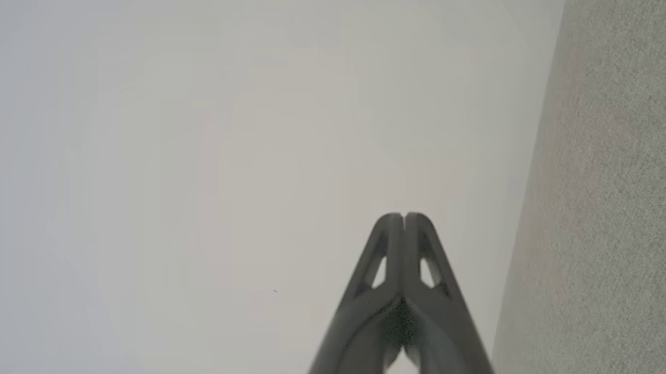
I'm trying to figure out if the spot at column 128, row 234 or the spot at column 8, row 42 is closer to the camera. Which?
spot at column 8, row 42

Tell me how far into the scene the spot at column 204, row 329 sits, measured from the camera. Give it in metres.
0.776

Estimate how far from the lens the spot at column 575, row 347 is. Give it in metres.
0.286

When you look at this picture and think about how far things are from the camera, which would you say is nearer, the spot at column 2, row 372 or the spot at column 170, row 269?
spot at column 170, row 269

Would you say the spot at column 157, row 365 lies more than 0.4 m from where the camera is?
Yes.

